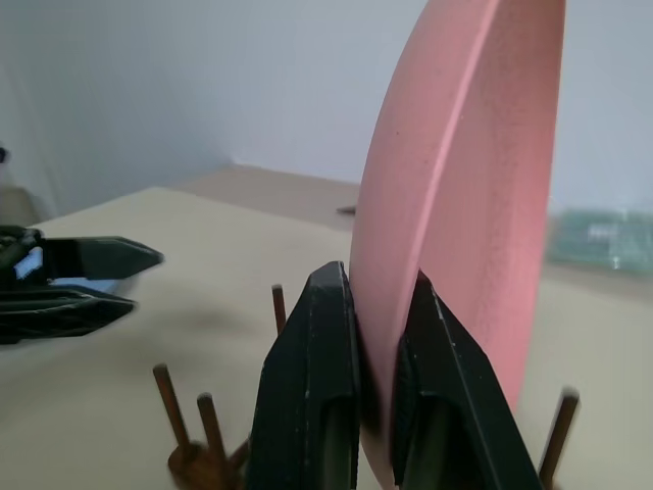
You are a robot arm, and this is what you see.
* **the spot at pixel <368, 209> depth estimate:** 7.0 cm
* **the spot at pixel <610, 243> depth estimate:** 46.0 cm
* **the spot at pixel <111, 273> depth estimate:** 26.8 cm
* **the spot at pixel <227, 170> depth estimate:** 91.3 cm
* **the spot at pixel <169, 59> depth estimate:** 88.3 cm
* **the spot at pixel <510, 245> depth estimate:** 19.7 cm
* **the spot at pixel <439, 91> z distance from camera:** 6.4 cm
